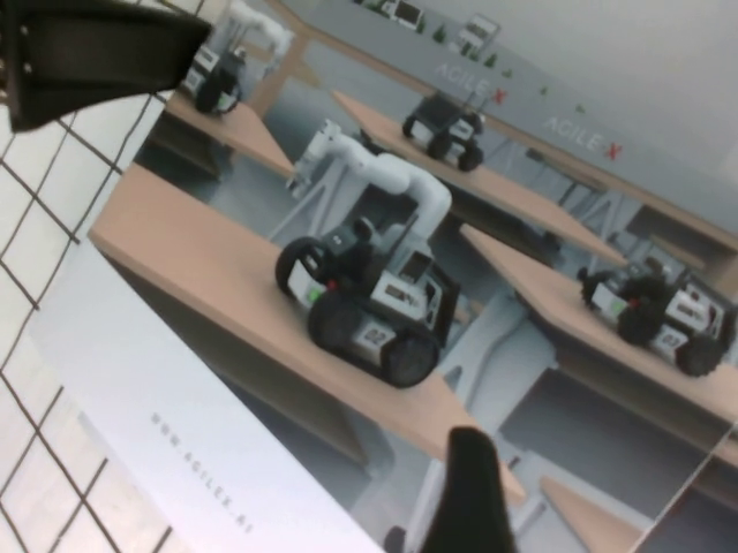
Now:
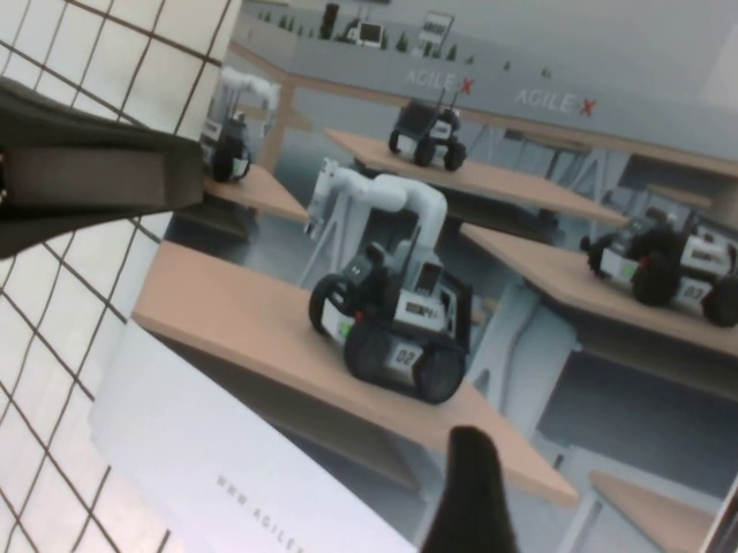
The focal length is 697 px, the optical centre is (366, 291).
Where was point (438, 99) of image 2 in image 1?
[466, 100]
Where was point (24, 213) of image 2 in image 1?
moved
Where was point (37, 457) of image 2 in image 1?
out of view
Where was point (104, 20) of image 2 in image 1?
out of view
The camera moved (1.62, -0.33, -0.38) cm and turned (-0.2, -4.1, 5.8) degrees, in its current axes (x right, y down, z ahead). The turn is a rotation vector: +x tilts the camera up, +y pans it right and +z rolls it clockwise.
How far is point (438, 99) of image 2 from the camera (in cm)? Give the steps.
In image 1: (466, 100)
Lens distortion: small
Without the rotation = (466, 100) rotated by (0.2, 4.1, -5.8) degrees = (497, 83)
Disparity in x = 497 − 438 = 59 px
Pixels from centre = 497 − 366 = 131 px
Depth = (focal length × move right − pixels from centre × move ahead) / disparity = (697 × 1.62 − 131 × (-0.38)) / 59 = (1129.14 − (-49.78)) / 59 = 1178.92 / 59 = 20.0 cm
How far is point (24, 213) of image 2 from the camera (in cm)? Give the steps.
In image 1: it moved, so can't triangulate
Depth by eye ≈ 23.1 cm
